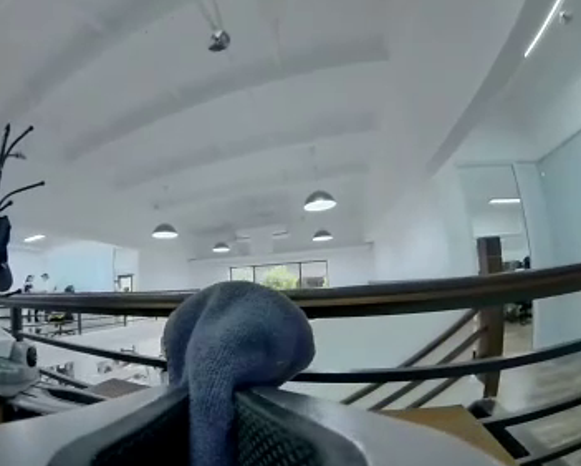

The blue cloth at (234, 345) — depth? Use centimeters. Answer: 9 cm
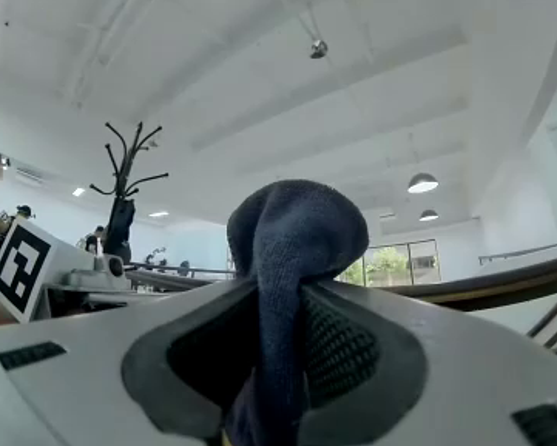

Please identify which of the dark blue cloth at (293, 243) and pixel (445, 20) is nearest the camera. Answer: the dark blue cloth at (293, 243)
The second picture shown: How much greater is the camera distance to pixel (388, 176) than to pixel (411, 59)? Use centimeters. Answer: 289 cm
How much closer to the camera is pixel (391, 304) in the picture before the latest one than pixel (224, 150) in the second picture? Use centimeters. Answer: 442 cm
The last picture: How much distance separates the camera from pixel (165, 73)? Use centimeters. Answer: 293 cm
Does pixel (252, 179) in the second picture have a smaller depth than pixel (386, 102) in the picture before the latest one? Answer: no
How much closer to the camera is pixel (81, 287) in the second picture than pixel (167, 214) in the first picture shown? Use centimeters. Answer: 586 cm
